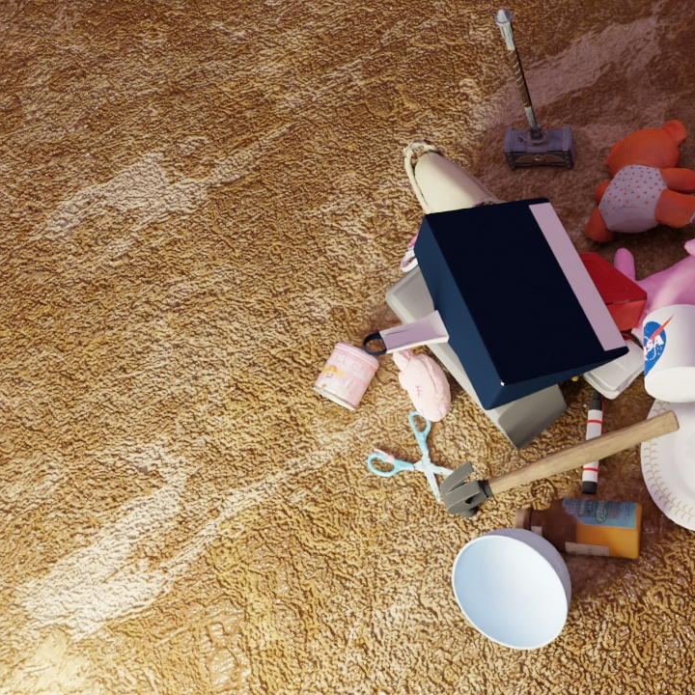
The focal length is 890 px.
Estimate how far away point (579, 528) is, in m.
1.069
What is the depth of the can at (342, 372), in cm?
124.0
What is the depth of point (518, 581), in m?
1.044
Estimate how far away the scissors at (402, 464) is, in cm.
121.2
